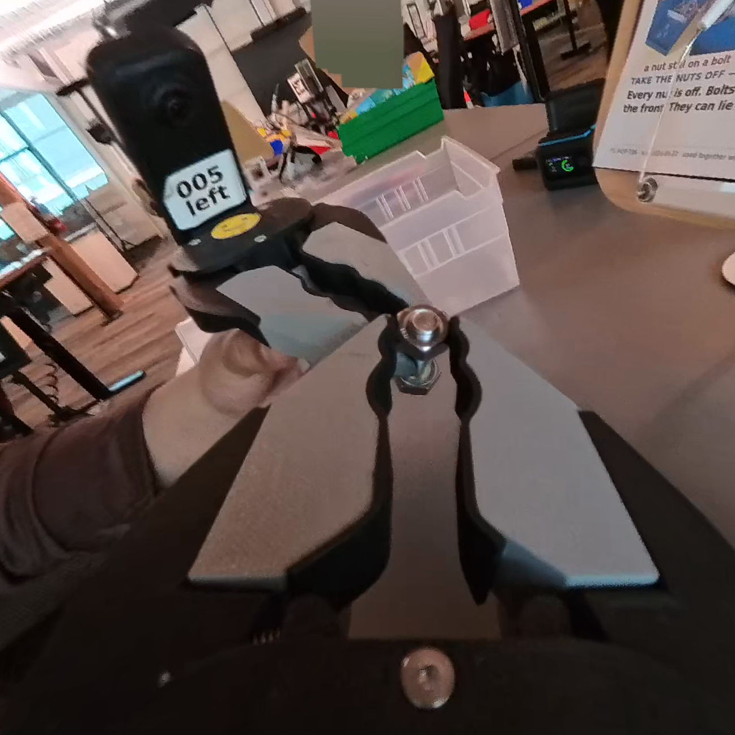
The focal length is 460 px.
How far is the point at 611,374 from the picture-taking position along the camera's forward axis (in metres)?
0.259

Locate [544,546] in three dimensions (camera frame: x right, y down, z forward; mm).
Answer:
(27, 27, 66)

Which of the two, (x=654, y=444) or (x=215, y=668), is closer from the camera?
(x=215, y=668)

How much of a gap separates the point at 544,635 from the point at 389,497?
0.032 m

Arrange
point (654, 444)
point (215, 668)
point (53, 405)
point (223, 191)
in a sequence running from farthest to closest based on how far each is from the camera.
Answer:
point (53, 405), point (223, 191), point (654, 444), point (215, 668)

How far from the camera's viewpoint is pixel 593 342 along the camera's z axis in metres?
0.287

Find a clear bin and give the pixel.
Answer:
(441, 226)

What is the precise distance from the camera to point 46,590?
463mm

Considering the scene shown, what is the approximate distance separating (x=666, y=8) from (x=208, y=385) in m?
0.319

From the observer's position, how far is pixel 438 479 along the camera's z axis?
265 mm

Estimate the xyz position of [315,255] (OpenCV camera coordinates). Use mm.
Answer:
(-21, -49, 203)

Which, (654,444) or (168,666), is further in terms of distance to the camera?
(654,444)

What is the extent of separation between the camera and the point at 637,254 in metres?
0.338

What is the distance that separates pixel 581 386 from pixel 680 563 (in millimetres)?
222

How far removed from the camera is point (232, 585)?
0.217ft

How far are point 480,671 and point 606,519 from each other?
0.108ft

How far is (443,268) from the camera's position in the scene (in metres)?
0.367

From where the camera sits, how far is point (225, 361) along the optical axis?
0.258 meters
